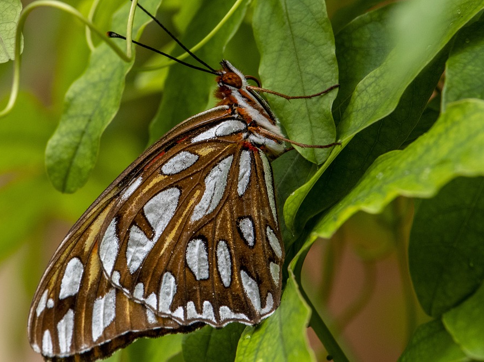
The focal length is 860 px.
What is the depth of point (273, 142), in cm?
10.2
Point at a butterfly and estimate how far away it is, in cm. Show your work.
Location: (174, 234)
Edge pixels: (64, 359), (330, 87)
Span in pixels = √((330 − 64)² + (359 − 87)²) = 380 px
Actual span ≈ 4.6 cm
Depth = focal length × actual span ÷ span in pixels = 860 × 4.6 ÷ 380 = 10.4 cm
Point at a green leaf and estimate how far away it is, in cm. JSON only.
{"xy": [106, 80], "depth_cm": 10.1}
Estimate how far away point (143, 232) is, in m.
0.10
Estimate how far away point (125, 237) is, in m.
0.10
